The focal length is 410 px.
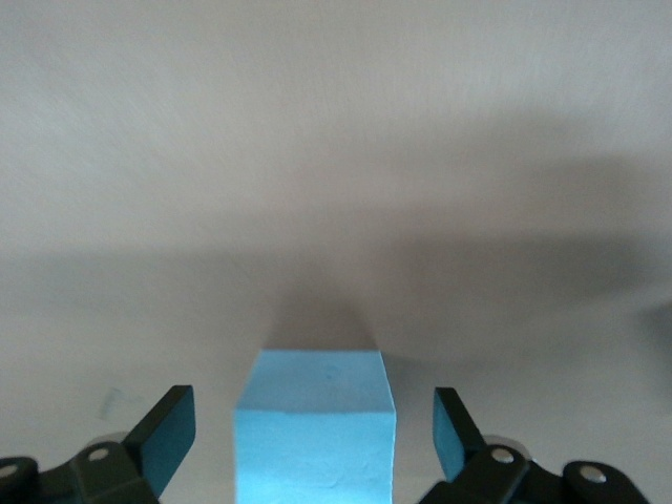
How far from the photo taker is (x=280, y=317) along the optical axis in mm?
203

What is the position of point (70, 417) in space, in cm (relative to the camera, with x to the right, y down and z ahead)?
(-14.2, 8.5, 21.3)

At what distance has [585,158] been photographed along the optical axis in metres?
0.190

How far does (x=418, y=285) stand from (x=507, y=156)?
7.3 cm

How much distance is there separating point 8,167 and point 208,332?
0.121 metres

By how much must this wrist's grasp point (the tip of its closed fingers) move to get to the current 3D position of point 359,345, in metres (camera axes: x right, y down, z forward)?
(0.021, -0.017, 0.042)

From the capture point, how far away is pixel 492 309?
202 mm

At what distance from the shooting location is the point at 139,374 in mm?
208

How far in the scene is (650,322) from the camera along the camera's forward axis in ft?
0.667

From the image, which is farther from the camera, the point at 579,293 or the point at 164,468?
the point at 579,293

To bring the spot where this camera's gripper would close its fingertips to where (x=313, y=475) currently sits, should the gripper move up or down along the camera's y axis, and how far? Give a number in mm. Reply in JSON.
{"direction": "down", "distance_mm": 21}

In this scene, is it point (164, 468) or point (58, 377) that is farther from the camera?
point (58, 377)

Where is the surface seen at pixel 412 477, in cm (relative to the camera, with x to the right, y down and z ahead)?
(3.9, 11.9, 21.9)

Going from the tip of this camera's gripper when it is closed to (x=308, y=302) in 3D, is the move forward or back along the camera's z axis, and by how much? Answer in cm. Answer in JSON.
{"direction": "forward", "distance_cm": 3.8}

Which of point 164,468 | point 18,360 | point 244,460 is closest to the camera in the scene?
point 164,468

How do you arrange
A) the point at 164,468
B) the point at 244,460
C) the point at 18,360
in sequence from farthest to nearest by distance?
1. the point at 18,360
2. the point at 244,460
3. the point at 164,468

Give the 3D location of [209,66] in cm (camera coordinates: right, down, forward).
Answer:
(-5.9, -8.6, 18.3)

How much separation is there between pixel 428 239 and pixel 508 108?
2.76 inches

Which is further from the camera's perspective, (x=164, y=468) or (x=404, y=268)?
(x=404, y=268)

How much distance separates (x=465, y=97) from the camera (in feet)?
0.608

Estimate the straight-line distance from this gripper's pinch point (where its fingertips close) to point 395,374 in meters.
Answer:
0.059

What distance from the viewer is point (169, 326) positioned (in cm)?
20.4

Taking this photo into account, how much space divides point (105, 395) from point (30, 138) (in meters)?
0.131

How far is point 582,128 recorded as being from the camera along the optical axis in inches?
7.38

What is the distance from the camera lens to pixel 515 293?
20.1 cm

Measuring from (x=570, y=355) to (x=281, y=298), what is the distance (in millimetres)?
150

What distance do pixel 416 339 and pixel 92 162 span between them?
7.01 inches
